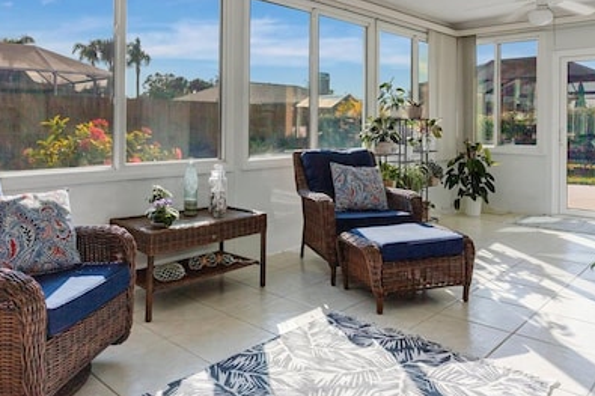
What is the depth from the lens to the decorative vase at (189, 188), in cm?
360.5
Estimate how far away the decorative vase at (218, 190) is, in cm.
363.1
